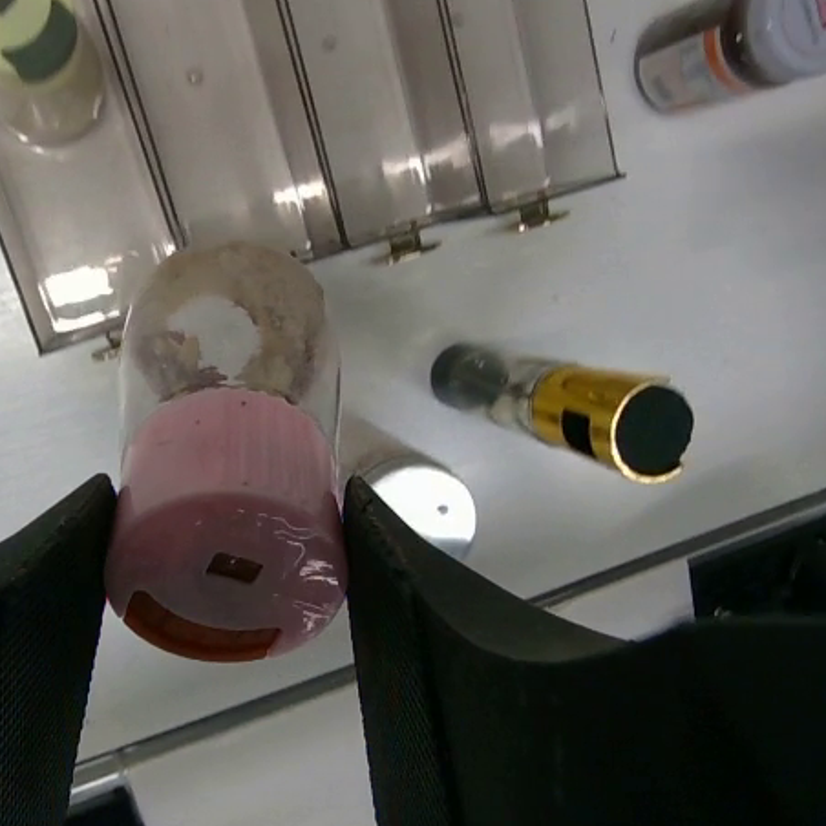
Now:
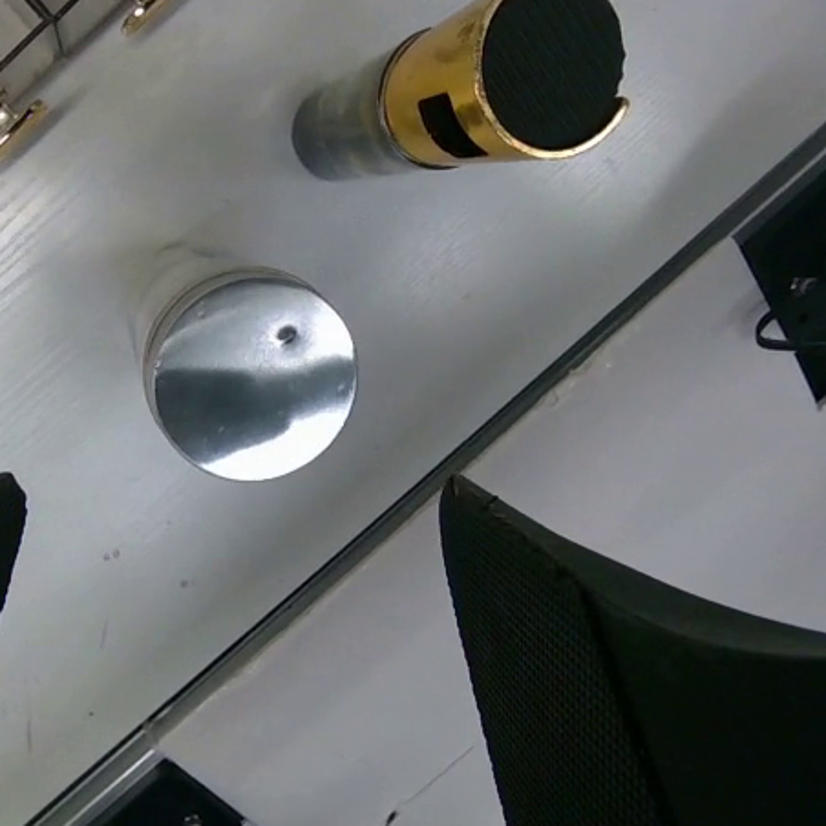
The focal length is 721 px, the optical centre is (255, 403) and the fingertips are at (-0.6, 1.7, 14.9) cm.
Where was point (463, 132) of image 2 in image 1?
[588, 439]
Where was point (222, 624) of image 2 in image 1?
[200, 698]
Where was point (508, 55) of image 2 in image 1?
[634, 416]
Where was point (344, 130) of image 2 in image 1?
[487, 387]
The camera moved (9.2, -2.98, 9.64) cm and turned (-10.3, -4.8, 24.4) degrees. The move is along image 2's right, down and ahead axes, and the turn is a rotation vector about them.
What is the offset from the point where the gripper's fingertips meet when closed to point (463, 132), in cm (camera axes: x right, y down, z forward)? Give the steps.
Match in image 1: (588, 439)
Lens distortion: small
Without the rotation = (588, 439) rotated by (10.3, 4.8, -24.4) degrees = (628, 147)
Shift in x = 628 − 463 = 165 px
Pixels from centre = 628 − 255 = 373 px
Depth = (focal length × move right − pixels from centre × move ahead) ÷ shift = (721 × 9.2 − 373 × 9.64) ÷ 165 = (6633.2 − 3595.72) ÷ 165 = 3037.48 ÷ 165 = 18.4 cm
Right of the camera = (x − centre x) × depth ÷ focal length = (463 − 255) × 18.4 ÷ 721 = 5.3 cm
Down from the camera = (y − centre y) × depth ÷ focal length = (132 − 403) × 18.4 ÷ 721 = -6.9 cm
From the fingertips = (right, down, depth) − fingertips = (5.3, -6.9, 18.4) − (-0.6, 1.7, 14.9) = (5.9, -8.6, 3.5) cm
Between the fingers? no
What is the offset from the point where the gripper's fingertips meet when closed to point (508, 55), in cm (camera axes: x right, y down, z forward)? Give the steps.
Match in image 1: (634, 416)
Lens distortion: small
Without the rotation = (634, 416) rotated by (10.3, 4.8, -24.4) degrees = (668, 101)
Shift in x = 668 − 508 = 160 px
Pixels from centre = 668 − 255 = 413 px
Depth = (focal length × move right − pixels from centre × move ahead) ÷ shift = (721 × 9.2 − 413 × 9.64) ÷ 160 = (6633.2 − 3981.32) ÷ 160 = 2651.88 ÷ 160 = 16.6 cm
Right of the camera = (x − centre x) × depth ÷ focal length = (508 − 255) × 16.6 ÷ 721 = 5.8 cm
Down from the camera = (y − centre y) × depth ÷ focal length = (55 − 403) × 16.6 ÷ 721 = -8.0 cm
From the fingertips = (right, down, depth) − fingertips = (5.8, -8.0, 16.6) − (-0.6, 1.7, 14.9) = (6.4, -9.7, 1.7) cm
Between the fingers? no
